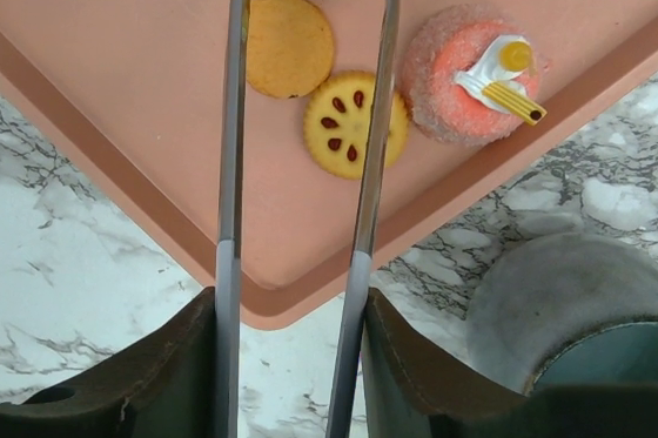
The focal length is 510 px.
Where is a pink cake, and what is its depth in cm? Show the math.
Location: (456, 35)
Endpoints: (459, 142), (463, 4)
Size in pixels = sqrt((463 - 459)^2 + (142 - 4)^2) = 138 px
Real size: about 5.3 cm
Depth = focal length * real size / size in pixels = 510 * 5.3 / 138 = 19.6 cm
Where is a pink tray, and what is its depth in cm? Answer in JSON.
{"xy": [86, 24], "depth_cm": 22.0}
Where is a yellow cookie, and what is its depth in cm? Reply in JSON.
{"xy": [338, 109], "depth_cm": 21.4}
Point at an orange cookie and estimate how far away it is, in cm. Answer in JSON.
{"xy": [289, 33], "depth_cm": 20.7}
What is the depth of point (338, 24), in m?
0.21
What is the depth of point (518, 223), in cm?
25.8
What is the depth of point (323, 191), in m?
0.24
